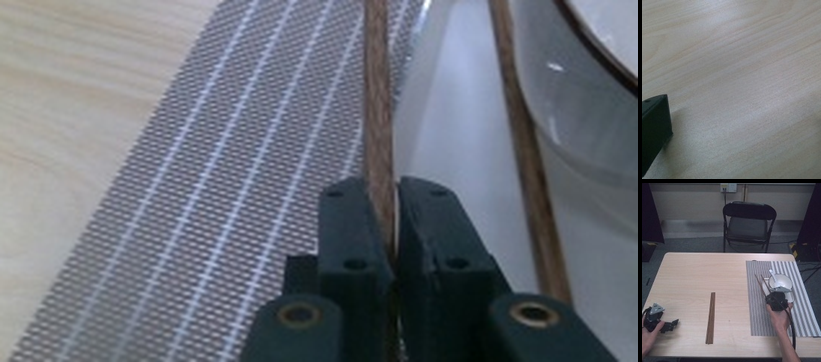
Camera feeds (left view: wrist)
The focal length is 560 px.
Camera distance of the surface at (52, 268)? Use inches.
~5.9 inches

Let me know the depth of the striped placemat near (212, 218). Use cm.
~15.4 centimetres

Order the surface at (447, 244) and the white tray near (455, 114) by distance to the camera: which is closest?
the surface at (447, 244)

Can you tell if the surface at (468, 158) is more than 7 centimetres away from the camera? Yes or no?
yes

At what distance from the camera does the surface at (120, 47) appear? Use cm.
~19.1 centimetres

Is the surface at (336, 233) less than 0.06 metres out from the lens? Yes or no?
no

